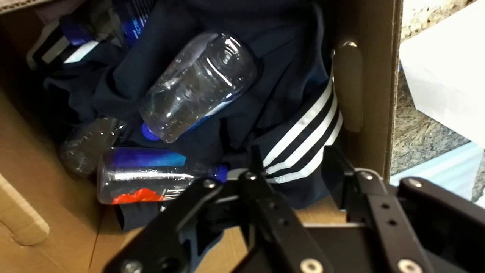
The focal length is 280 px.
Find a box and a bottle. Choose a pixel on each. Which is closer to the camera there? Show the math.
Box: at (63, 237), depth ≈ 36.1 cm
Bottle: at (209, 74), depth ≈ 26.5 cm
Depths: 26.5 < 36.1
Answer: bottle
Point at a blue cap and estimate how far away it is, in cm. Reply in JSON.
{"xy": [221, 169], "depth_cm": 37.2}
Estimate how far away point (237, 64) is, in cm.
25.8
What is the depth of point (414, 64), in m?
0.457
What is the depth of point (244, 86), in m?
0.269
